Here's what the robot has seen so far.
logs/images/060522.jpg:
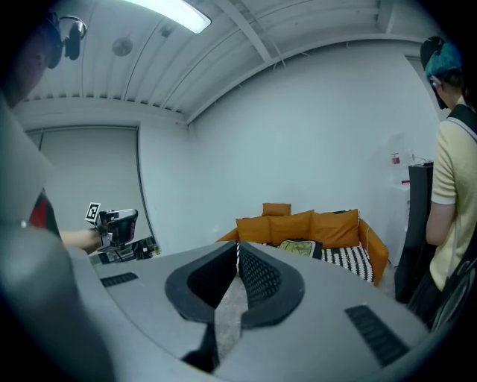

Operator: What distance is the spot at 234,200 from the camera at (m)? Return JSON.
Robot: {"value_m": 1.54}
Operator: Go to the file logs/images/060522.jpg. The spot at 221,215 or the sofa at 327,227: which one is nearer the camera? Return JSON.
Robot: {"value": "sofa at 327,227"}
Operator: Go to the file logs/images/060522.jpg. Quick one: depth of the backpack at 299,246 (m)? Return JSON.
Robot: {"value_m": 0.75}
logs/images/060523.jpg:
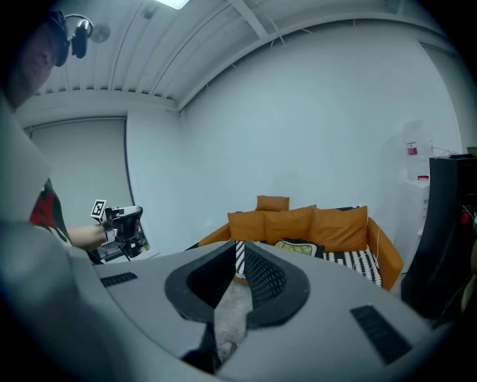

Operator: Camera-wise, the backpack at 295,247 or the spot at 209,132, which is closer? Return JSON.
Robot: {"value": "backpack at 295,247"}
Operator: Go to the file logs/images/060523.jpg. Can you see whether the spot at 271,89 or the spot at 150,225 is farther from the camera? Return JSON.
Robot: {"value": "spot at 150,225"}
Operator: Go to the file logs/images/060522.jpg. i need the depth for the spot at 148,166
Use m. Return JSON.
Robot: {"value_m": 1.29}
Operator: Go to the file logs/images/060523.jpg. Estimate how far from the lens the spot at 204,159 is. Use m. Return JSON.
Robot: {"value_m": 1.50}
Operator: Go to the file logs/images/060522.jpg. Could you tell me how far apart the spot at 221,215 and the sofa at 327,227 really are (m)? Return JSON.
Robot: {"value_m": 1.39}
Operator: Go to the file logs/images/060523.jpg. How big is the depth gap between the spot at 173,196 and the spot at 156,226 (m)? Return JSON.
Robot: {"value_m": 0.24}
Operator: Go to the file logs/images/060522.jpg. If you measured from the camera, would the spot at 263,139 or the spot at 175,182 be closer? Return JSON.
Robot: {"value": "spot at 263,139"}
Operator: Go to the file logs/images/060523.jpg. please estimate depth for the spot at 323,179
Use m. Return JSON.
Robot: {"value_m": 0.81}
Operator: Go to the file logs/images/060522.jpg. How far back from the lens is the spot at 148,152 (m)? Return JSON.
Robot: {"value_m": 1.30}
